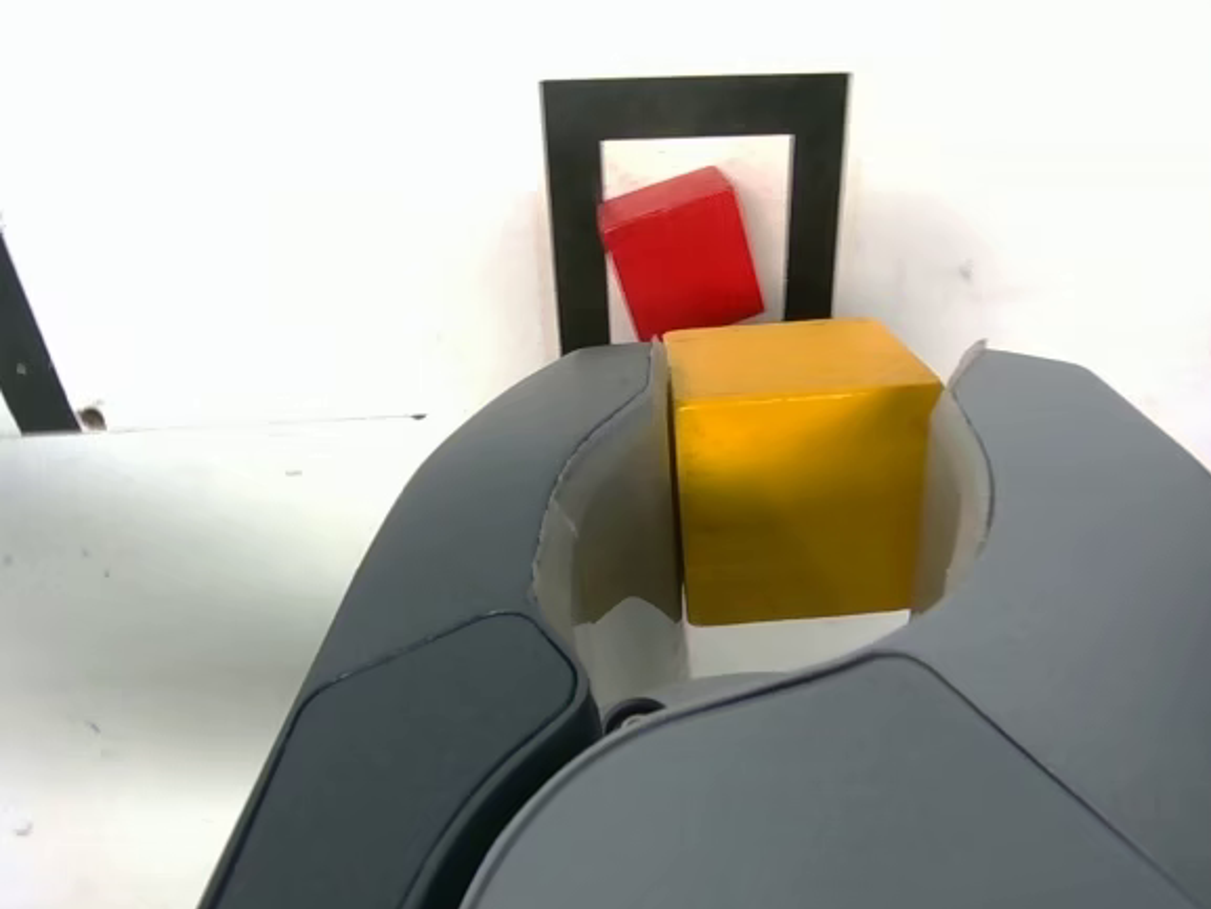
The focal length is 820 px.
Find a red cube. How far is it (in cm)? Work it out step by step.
Pixel: (674, 236)
Opposite edges: (618, 279), (745, 236)
Apparent size = sqrt((745 - 618)**2 + (279 - 236)**2) = 134 px
Physical size ~ 3.9 cm
Distance = focal length * physical size / apparent size = 820 * 3.9 / 134 = 23.9 cm
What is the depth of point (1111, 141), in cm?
27.4
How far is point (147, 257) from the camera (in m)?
0.260
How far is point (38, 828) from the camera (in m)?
0.365
